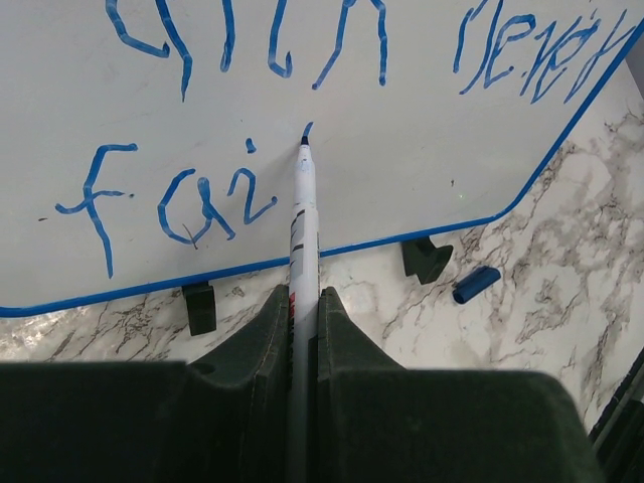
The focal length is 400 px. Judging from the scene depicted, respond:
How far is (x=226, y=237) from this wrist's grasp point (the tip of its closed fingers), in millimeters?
55

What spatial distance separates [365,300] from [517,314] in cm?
14.3

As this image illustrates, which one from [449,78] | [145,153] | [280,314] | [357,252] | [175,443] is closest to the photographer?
[175,443]

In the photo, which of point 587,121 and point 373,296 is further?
point 587,121

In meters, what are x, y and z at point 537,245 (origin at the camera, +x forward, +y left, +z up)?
(0.335, -0.182, 0.001)

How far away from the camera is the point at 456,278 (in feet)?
0.956

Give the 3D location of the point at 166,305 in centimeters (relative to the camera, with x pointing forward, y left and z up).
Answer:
(20.5, 8.2, -3.1)

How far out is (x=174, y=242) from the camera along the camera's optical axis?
0.558 ft

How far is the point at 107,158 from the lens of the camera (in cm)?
13.3

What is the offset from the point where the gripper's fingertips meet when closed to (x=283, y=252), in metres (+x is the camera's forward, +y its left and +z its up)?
(0.054, 0.015, 0.016)

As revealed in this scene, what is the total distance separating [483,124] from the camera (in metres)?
0.192

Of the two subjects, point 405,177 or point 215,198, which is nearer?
point 215,198

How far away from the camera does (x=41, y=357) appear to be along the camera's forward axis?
179mm

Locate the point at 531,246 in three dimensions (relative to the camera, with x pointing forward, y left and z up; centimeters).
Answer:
(33.1, -17.5, 0.0)

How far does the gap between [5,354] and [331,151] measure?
0.560 ft

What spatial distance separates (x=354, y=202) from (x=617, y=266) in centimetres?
33.0

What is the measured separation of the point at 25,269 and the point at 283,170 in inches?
4.21

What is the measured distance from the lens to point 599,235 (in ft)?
1.226

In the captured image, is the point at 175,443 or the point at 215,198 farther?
the point at 215,198

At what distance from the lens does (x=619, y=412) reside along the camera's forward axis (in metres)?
0.359

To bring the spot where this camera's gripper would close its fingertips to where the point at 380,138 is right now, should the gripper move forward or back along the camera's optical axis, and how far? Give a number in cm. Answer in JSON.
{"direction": "forward", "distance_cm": 2.5}

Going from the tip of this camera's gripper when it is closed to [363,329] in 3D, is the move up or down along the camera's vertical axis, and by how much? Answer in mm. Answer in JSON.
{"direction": "down", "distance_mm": 35}

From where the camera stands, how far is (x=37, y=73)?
0.109m

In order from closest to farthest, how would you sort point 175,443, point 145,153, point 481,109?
point 175,443 → point 145,153 → point 481,109

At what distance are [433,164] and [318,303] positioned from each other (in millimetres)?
112

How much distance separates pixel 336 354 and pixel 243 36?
0.323ft

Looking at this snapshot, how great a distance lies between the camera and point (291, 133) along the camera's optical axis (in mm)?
154
